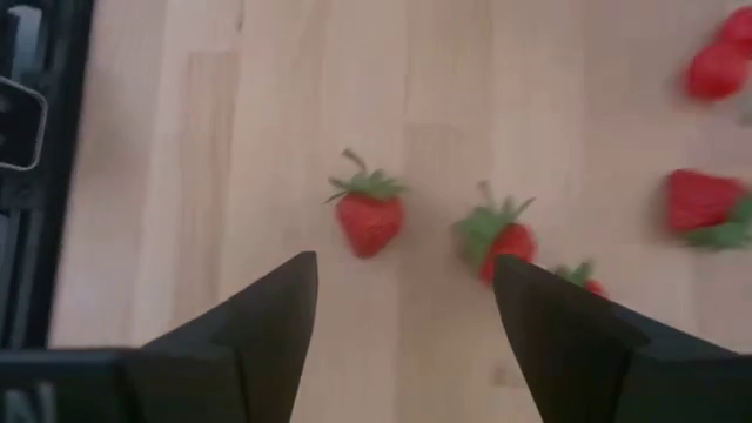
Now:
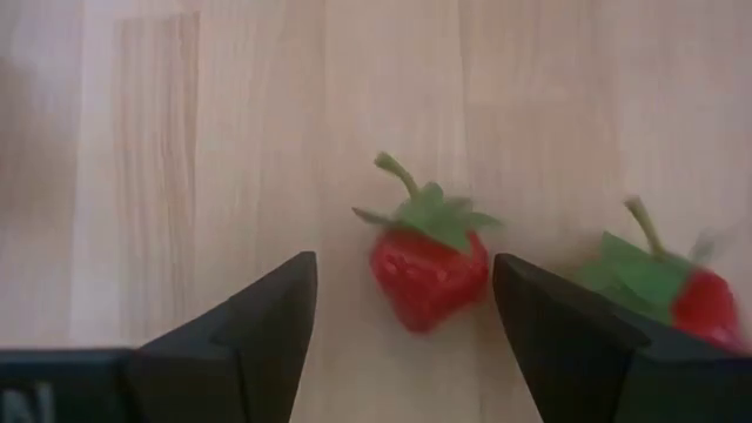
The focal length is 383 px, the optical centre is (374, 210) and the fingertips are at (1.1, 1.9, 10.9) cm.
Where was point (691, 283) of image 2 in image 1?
[506, 227]
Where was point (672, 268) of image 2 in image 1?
[498, 219]
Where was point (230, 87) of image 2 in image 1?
[257, 105]
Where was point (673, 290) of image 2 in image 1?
[494, 231]
